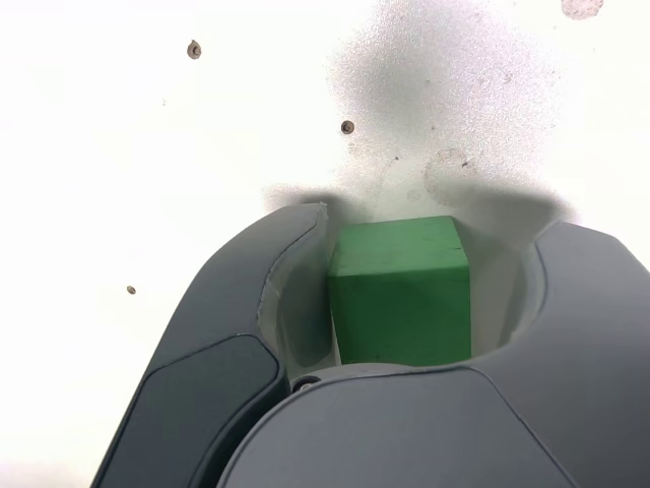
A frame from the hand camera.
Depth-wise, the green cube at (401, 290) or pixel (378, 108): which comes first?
green cube at (401, 290)
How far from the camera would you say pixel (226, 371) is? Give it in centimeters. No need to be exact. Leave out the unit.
7
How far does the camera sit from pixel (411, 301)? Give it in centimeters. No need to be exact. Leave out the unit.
11
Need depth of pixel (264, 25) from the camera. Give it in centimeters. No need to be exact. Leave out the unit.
13
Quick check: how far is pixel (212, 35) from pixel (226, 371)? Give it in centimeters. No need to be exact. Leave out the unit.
11
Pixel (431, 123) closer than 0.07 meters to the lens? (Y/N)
N.
